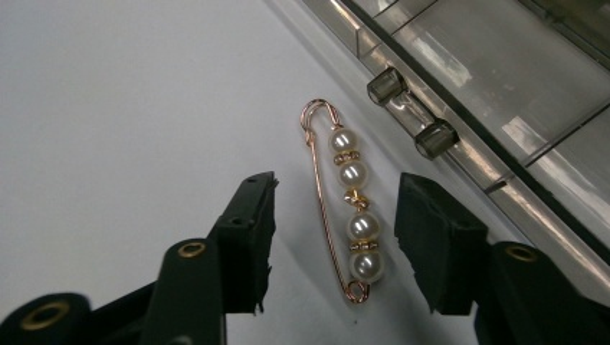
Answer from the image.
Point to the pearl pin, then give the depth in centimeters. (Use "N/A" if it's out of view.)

(344, 197), 11.5 cm

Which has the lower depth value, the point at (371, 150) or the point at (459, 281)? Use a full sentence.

The nearer to the camera, of the point at (371, 150) and the point at (459, 281), is the point at (459, 281).

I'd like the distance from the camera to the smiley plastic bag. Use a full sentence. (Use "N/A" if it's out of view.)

N/A

